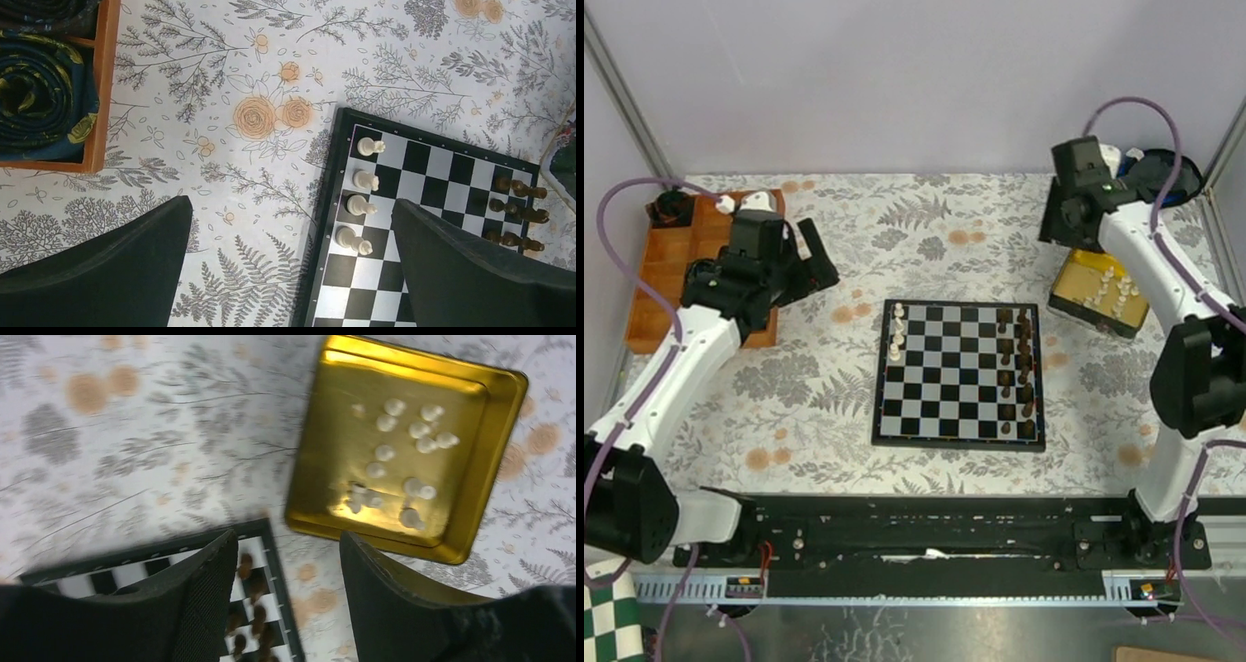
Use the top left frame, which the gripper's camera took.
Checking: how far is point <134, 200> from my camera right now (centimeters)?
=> 29.9
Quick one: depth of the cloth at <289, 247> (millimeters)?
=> 346
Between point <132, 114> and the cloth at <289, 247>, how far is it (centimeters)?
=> 18.5
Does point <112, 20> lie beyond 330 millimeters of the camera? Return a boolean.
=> false
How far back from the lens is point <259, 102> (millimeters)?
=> 329
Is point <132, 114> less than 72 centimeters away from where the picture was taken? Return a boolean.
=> true
